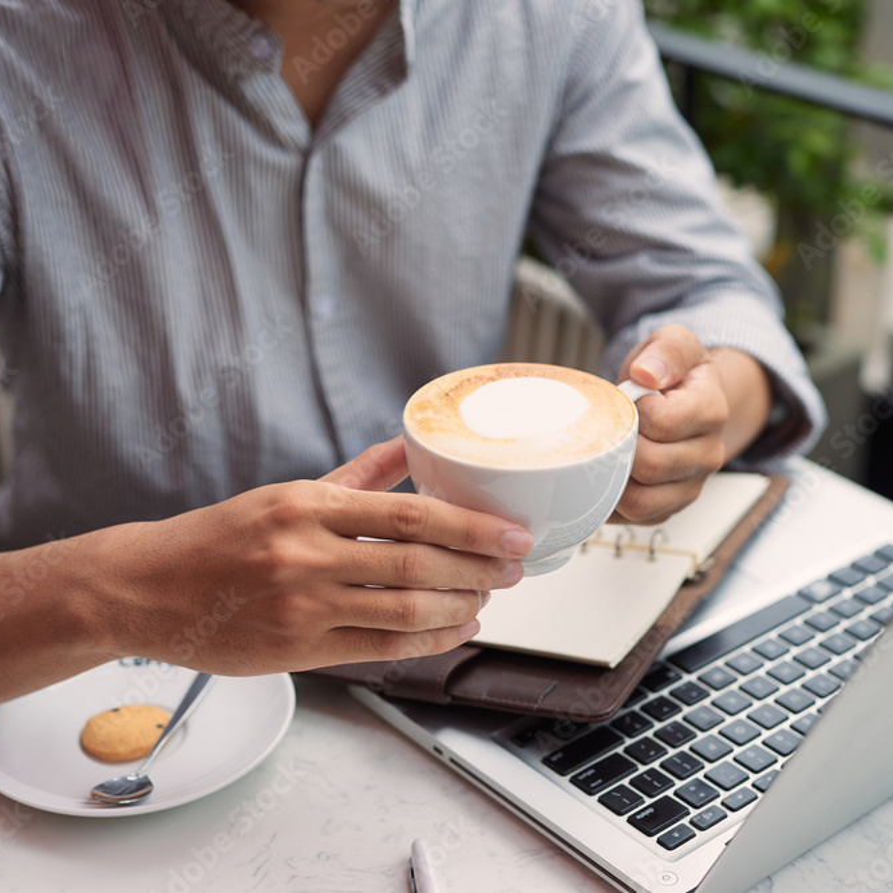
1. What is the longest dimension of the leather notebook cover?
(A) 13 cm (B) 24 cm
(B) 24 cm
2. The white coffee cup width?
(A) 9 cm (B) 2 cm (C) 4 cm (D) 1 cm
(A) 9 cm
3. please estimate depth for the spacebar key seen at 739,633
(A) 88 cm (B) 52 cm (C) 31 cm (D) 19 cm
(A) 88 cm
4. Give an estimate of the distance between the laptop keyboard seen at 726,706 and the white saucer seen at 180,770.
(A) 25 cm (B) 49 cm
(A) 25 cm
